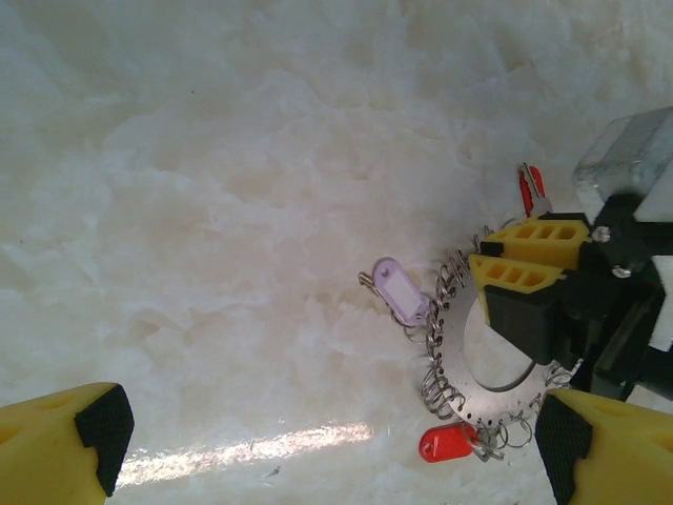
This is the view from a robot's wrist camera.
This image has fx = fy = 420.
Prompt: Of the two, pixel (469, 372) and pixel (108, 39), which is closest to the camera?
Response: Pixel (108, 39)

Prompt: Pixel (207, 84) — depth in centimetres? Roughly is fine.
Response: Approx. 21 centimetres

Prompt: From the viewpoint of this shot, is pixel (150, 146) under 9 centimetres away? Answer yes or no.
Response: No

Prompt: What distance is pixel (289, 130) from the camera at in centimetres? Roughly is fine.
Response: Approx. 23 centimetres

